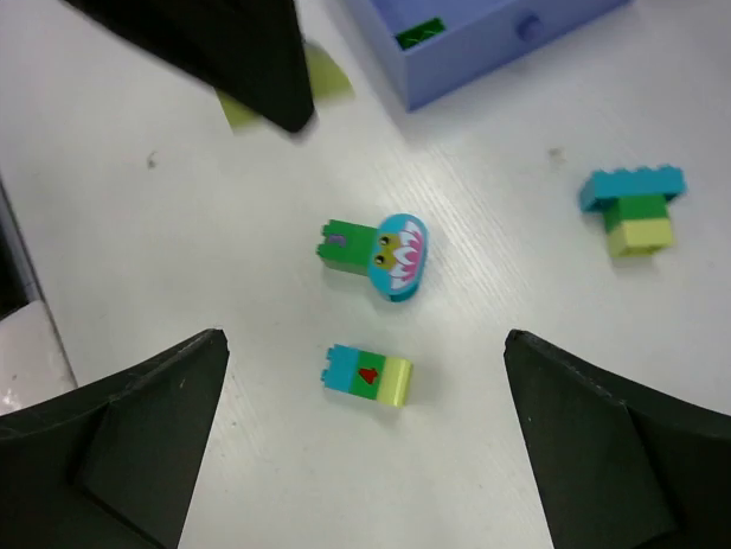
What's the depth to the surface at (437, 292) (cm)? 36.6
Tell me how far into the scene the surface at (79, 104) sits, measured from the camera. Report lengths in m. 0.455
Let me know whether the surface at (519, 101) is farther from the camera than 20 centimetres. yes
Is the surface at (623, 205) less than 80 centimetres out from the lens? yes
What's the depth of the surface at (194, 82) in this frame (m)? 0.444
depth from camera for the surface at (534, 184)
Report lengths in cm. 37.7
